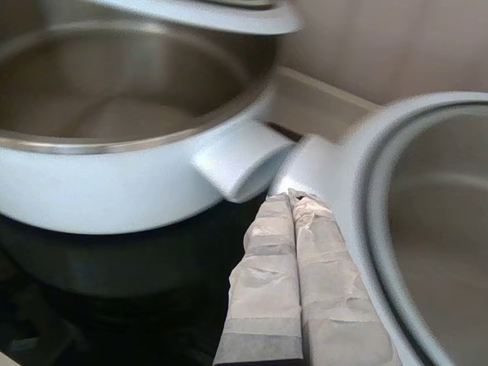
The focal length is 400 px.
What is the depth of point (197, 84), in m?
0.45
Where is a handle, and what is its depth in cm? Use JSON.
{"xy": [240, 160], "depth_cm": 28.8}
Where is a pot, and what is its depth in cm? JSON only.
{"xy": [88, 104], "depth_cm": 43.8}
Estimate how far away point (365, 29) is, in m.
0.46
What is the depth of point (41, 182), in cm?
27.6
